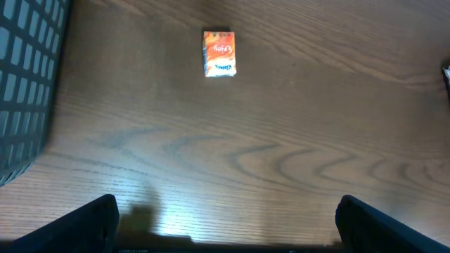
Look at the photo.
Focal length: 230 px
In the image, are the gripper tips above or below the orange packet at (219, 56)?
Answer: Below.
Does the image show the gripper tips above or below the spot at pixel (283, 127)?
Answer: Below.
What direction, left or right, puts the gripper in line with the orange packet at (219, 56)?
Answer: Left.
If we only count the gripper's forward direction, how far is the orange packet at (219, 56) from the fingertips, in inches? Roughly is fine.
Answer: 13 in.
